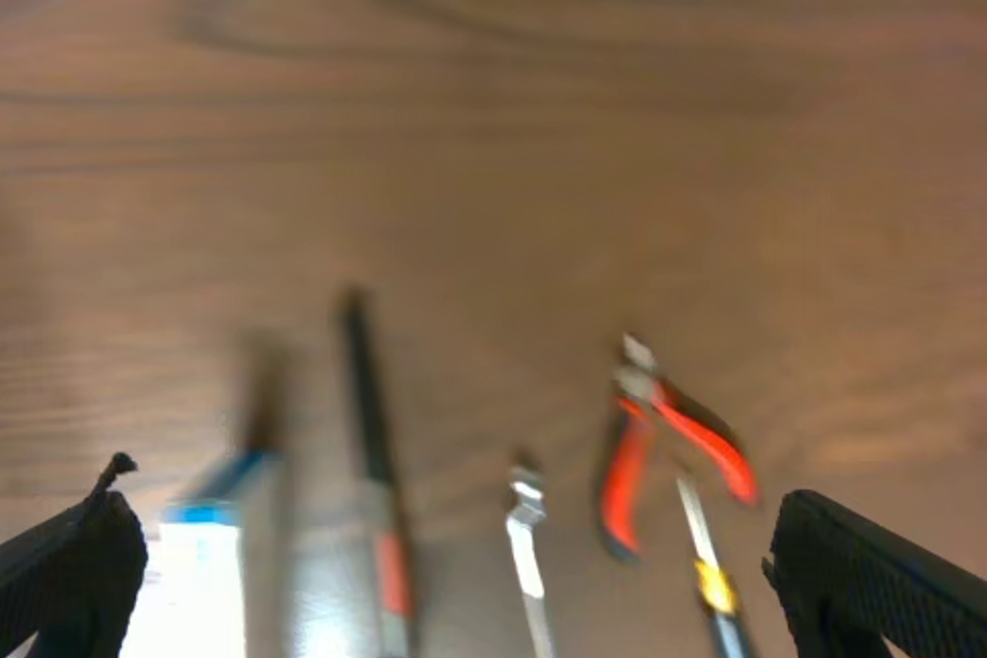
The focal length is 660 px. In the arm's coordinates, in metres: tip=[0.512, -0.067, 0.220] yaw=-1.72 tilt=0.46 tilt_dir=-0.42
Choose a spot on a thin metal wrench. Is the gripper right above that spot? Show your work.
Thin metal wrench: pixel (527, 512)
Spot straight below the gripper: (392, 380)
Gap right in the image: about 0.068 m
Gap up in the image: about -0.067 m
Image right, in the arm's axes = (cos(yaw), sin(yaw)) = (cos(-1.72), sin(-1.72)) = (-0.149, -0.989)
Image up, in the arm's axes = (-sin(yaw), cos(yaw)) = (0.989, -0.149)
Move = gap right * image right + gap up * image up = 0.068 * (-0.149, -0.989) + (-0.067) * (0.989, -0.149) = (-0.076, -0.057) m
Target = tip + move = (0.512, -0.067) + (-0.076, -0.057) = (0.436, -0.124) m
Distance to move = sqrt((-0.076)^2 + (-0.057)^2) = 0.095 m
Lined up (within 0.02 m)? 0.095 >= 0.02, so no
